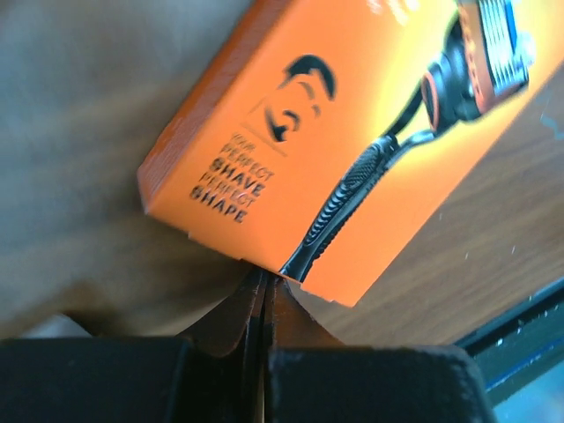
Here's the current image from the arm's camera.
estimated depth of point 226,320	8.5 centimeters.
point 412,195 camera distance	13.0 centimeters.
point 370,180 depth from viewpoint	11.9 centimeters.
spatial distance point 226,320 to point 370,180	6.7 centimeters.
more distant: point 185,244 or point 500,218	Point 500,218.
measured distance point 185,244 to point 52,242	4.3 centimeters.
